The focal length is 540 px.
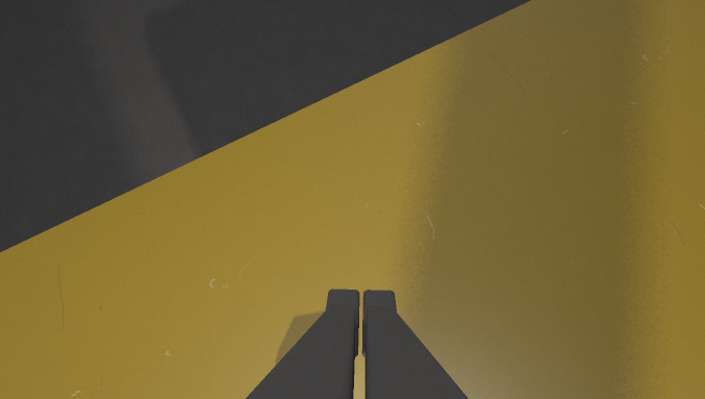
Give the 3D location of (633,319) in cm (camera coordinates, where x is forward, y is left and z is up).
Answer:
(24.6, -13.0, -5.6)

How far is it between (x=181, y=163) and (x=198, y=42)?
0.39 m

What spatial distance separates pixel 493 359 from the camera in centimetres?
24.4

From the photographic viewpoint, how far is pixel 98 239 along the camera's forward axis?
31.3 centimetres

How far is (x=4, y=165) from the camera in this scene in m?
1.22

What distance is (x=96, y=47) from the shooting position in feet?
4.65

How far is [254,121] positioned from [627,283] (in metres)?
1.02

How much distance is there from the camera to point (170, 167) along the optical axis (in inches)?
45.28

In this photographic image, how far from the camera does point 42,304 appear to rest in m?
0.29

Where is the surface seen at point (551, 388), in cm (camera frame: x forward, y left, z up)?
(23.4, -8.8, -8.3)

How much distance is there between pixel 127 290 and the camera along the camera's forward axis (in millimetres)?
291

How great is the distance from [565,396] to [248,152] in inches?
8.70

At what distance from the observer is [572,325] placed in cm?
24.8

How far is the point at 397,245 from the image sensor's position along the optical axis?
284 mm

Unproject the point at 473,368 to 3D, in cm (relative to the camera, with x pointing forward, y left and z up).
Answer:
(24.3, -5.5, -7.7)
